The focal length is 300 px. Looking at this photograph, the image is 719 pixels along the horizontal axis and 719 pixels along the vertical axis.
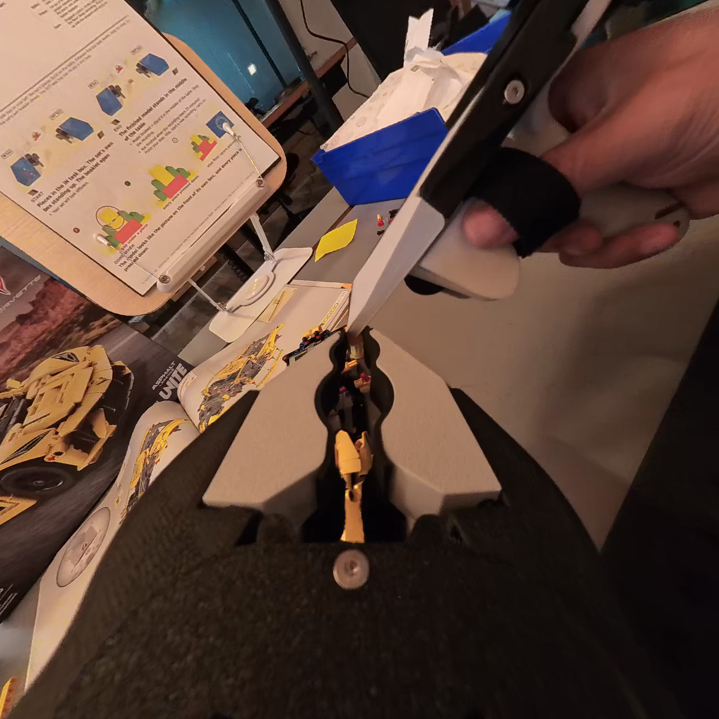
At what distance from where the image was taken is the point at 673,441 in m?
0.139

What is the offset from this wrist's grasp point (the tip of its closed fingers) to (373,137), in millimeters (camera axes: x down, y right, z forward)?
(-281, 19, 249)

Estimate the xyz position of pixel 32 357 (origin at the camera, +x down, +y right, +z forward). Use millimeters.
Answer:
(-2, -399, 368)

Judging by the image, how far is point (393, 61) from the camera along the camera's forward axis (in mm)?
1039

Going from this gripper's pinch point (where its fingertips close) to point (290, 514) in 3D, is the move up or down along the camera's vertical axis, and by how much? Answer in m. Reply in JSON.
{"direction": "down", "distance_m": 0.048}

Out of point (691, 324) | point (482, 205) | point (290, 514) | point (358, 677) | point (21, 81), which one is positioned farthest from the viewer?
point (21, 81)

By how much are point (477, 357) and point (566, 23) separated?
0.179 m

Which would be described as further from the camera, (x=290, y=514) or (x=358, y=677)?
(x=290, y=514)

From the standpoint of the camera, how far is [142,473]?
353 millimetres

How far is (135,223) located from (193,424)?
276 mm

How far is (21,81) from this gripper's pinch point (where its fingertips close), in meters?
0.543

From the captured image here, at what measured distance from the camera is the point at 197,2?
119.82 inches

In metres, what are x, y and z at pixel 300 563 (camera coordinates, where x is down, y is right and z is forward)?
(0.034, -0.010, 0.050)

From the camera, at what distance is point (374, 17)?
1007 mm

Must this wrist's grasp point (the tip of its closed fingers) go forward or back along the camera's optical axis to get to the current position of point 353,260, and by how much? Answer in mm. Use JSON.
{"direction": "forward", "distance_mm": 289}

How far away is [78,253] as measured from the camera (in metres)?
0.379

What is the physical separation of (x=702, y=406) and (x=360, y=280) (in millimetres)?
167

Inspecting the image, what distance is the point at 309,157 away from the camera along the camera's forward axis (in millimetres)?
3146

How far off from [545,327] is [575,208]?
13.0cm

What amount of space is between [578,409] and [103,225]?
0.541 m

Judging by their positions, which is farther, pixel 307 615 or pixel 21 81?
pixel 21 81

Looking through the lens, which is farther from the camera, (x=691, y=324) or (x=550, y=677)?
(x=691, y=324)

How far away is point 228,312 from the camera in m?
0.572

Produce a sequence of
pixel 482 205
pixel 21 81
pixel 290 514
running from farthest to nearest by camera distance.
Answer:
pixel 21 81 > pixel 482 205 > pixel 290 514

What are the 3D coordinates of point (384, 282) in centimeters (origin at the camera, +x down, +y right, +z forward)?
(-3.2, 1.0, 12.6)

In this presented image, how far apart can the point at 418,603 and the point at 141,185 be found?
532mm

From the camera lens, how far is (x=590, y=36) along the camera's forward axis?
1.009 ft
